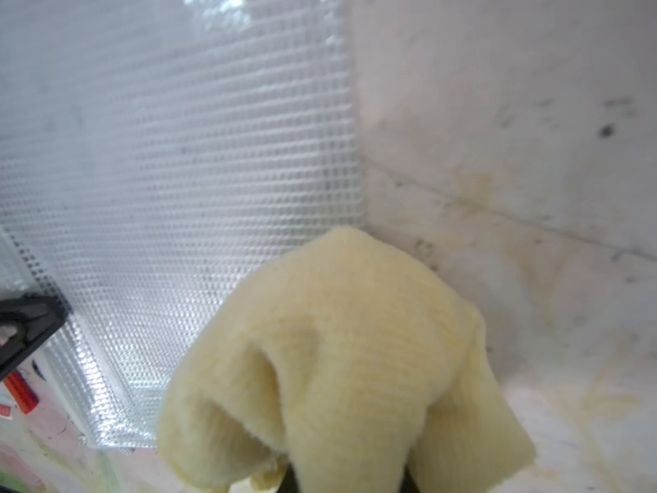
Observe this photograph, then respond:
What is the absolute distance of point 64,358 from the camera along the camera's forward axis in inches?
6.73

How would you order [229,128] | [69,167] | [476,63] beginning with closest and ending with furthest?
[476,63], [229,128], [69,167]

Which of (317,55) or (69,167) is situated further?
(69,167)

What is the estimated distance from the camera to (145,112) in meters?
0.09

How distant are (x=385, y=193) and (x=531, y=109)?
0.126 ft

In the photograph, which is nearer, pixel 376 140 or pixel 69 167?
pixel 376 140

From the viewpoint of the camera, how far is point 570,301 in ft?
0.25

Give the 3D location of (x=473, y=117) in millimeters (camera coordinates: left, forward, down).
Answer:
(-35, 65, -29)

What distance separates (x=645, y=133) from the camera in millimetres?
57

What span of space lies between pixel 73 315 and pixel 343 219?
157 mm

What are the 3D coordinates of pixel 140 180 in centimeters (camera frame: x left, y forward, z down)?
(6.7, 10.1, -2.2)

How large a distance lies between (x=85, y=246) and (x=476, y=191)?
0.506 ft

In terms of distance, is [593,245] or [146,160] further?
[146,160]

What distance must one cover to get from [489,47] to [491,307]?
0.07m

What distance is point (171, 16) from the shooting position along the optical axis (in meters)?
0.08

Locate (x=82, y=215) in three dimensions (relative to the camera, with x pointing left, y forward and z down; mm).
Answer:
(100, 117, -12)

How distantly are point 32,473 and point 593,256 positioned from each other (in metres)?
0.47

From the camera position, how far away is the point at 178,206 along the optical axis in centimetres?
10.1

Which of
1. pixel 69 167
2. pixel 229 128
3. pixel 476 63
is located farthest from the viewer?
pixel 69 167

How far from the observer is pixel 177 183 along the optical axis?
0.319ft

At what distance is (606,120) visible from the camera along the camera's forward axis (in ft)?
0.19

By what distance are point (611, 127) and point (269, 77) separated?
3.26 inches

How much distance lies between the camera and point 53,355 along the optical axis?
0.17 meters
